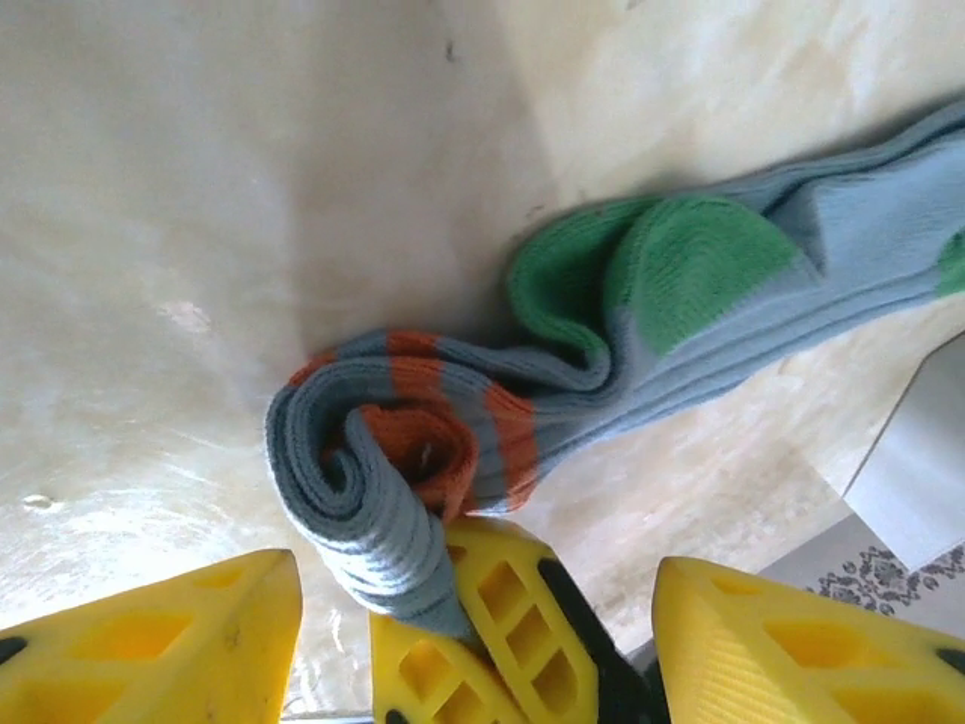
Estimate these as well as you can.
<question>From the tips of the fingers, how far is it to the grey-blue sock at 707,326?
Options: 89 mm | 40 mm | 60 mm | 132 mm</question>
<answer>89 mm</answer>
